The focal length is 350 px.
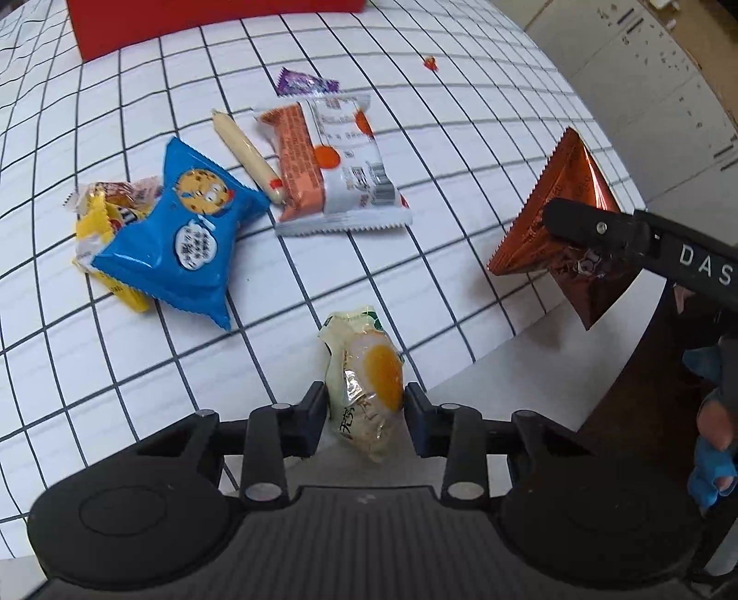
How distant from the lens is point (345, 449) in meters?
0.167

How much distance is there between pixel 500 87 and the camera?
285 mm

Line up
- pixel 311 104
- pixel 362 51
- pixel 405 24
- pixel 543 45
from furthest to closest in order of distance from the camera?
pixel 543 45
pixel 405 24
pixel 362 51
pixel 311 104

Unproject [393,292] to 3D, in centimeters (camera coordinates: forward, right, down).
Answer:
(19.4, 1.6, -0.9)

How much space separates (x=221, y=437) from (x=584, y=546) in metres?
0.092

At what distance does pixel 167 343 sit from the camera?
0.152 meters

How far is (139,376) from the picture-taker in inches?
5.67

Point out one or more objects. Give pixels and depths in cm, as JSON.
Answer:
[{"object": "sausage stick", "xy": [247, 155], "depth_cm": 17.8}, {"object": "pale egg snack packet", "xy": [367, 383], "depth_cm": 13.1}, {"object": "orange-and-white packet", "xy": [337, 166], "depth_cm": 16.9}, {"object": "yellow packet", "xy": [99, 236], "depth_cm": 11.7}, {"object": "blue cookie packet", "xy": [185, 236], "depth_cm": 12.9}, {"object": "purple packet", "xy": [302, 83], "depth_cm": 20.0}]

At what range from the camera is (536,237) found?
0.534 feet

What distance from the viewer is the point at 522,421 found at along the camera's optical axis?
87 mm

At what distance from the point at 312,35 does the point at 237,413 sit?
0.299 metres

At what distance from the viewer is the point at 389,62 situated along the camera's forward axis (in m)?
0.245

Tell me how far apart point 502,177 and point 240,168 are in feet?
0.643

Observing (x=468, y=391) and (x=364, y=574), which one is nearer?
(x=364, y=574)

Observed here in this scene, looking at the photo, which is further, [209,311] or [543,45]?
[543,45]

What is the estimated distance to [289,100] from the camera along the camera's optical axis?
0.176 metres

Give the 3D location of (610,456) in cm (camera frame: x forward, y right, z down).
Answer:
(6.1, 5.8, 3.5)

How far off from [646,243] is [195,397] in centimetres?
20.2
